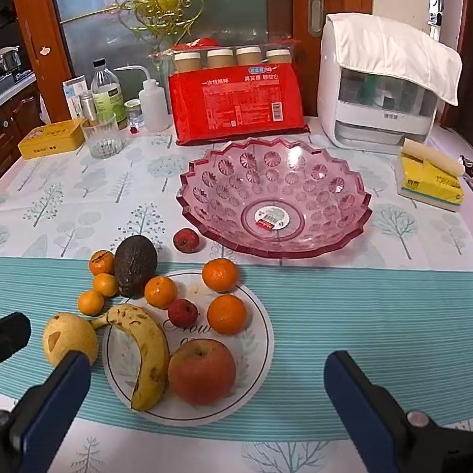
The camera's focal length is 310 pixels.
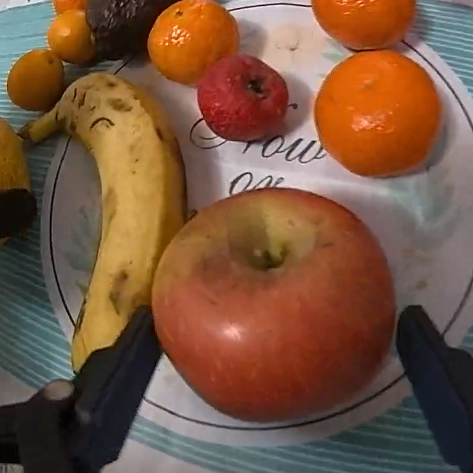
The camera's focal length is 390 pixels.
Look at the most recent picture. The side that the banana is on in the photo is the left.
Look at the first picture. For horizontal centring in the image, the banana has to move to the right.
